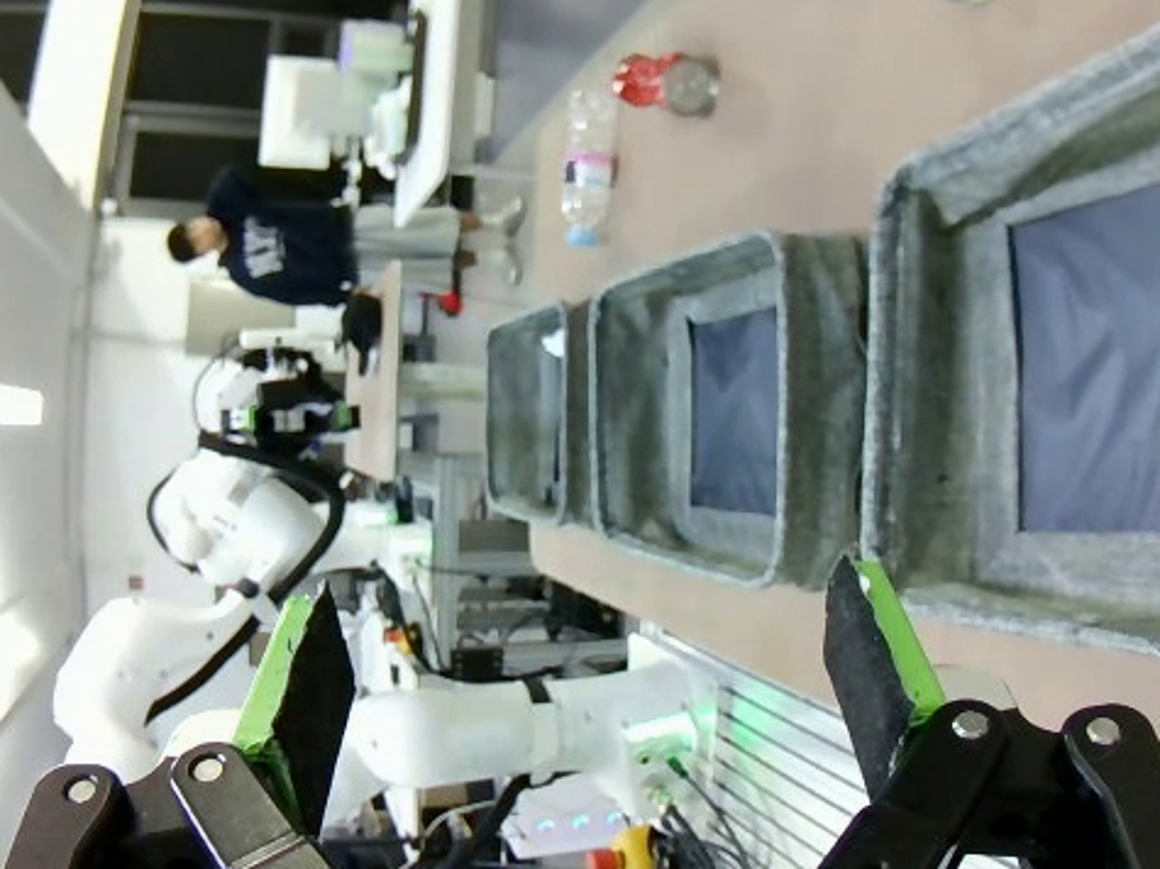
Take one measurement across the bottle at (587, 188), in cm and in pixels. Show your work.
Physical size ≈ 16.9 cm
Opposite edges: (585, 246), (593, 92)
Apparent size = √((593 - 585)² + (246 - 92)²) = 154 px
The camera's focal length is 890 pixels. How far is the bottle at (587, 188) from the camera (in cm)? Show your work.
Distance from the camera = focal length × physical size / apparent size = 890 × 16.9 / 154 = 97.7 cm
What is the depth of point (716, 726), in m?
0.955
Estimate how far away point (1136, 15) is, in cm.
34.1
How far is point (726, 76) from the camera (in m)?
0.726
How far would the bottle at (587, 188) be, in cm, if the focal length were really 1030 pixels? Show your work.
Distance from the camera = focal length × physical size / apparent size = 1030 × 16.9 / 154 = 113.0 cm
